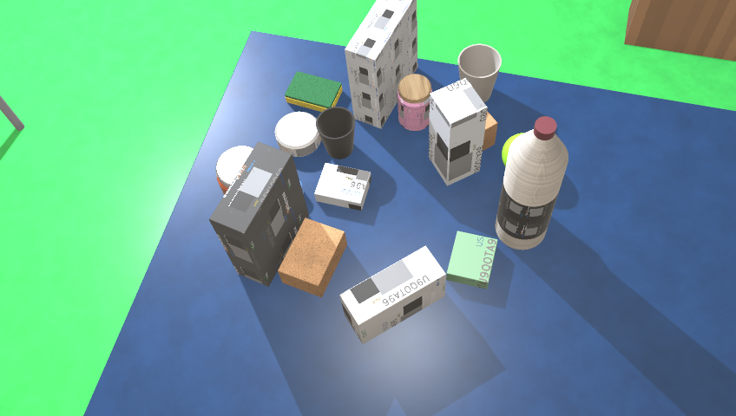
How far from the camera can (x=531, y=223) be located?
1218 mm

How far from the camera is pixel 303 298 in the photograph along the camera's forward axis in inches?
50.73

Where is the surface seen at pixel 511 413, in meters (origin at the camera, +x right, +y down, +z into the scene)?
(0.222, 0.319, 1.174)

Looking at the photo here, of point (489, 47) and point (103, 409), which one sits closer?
point (103, 409)

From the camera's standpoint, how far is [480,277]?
49.42 inches

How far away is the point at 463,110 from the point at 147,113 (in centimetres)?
156.3

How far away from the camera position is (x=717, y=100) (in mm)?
2382

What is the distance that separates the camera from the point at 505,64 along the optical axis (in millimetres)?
2502

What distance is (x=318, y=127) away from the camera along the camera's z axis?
1.366m

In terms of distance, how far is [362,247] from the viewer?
4.356 feet

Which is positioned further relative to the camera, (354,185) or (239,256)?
(354,185)

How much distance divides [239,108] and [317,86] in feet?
0.522

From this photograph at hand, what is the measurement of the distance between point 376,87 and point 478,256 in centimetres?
34.6

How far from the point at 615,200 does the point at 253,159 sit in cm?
63.9

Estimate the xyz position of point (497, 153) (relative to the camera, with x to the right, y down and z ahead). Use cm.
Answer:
(24.0, -10.0, 140.2)

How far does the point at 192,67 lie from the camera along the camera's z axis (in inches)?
101.65

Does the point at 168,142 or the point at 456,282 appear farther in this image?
the point at 168,142

